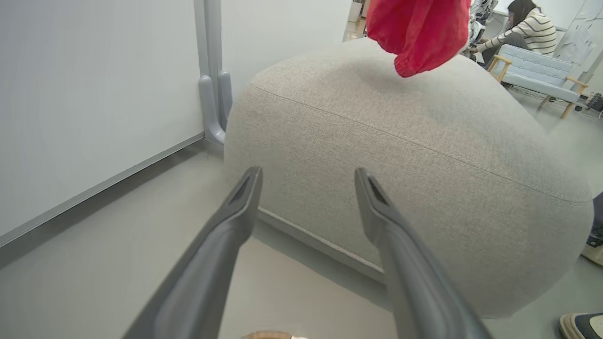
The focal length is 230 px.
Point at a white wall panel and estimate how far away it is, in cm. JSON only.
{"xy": [94, 94], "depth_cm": 38.5}
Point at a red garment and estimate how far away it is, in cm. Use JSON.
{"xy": [419, 32], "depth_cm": 29.6}
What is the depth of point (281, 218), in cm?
41.8
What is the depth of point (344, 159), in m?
0.311
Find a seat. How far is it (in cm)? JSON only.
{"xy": [400, 141], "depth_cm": 29.3}
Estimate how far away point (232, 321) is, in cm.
37.5
